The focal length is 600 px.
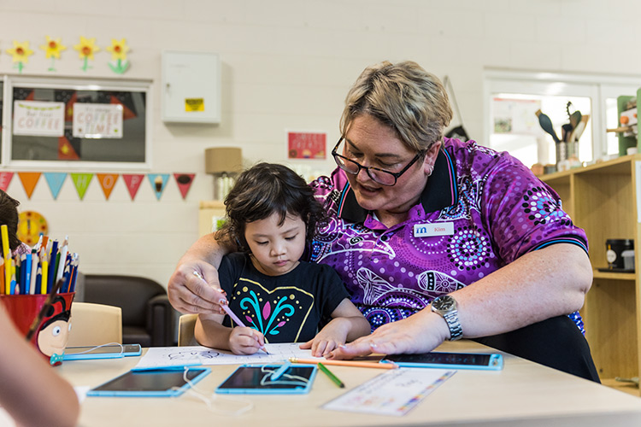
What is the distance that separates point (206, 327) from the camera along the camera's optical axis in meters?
1.37

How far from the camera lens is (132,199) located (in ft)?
14.7

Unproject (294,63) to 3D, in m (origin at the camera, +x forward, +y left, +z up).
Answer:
(4.75, 0.21, 1.19)

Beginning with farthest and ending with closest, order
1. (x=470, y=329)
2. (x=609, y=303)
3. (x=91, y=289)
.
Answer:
(x=91, y=289)
(x=609, y=303)
(x=470, y=329)

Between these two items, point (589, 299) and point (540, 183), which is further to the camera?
point (589, 299)

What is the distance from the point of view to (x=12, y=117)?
443 centimetres

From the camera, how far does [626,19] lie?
5.22m

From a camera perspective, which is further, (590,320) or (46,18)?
(46,18)

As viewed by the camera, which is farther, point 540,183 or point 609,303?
point 609,303

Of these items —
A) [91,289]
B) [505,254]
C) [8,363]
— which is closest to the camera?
[8,363]

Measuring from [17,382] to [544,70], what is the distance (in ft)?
17.2

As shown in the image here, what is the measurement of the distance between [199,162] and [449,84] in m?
2.11

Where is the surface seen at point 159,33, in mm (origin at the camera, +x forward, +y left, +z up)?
(4559, 1222, 1365)

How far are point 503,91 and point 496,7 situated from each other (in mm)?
702

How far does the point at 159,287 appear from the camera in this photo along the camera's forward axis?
433cm

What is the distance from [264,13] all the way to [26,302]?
4.12 metres

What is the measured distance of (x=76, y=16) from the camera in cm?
446

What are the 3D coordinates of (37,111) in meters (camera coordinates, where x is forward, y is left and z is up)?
(4.46, 2.10, 0.76)

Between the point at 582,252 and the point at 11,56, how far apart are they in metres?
4.37

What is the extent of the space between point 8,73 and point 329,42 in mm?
2407

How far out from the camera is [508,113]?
5.11 m

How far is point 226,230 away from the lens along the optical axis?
1693 mm

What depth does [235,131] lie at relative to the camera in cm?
465
